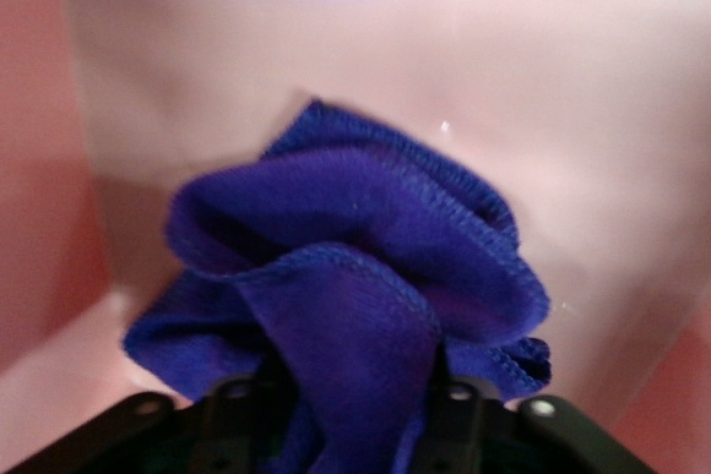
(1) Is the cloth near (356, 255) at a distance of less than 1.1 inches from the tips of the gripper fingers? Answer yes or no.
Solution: No.
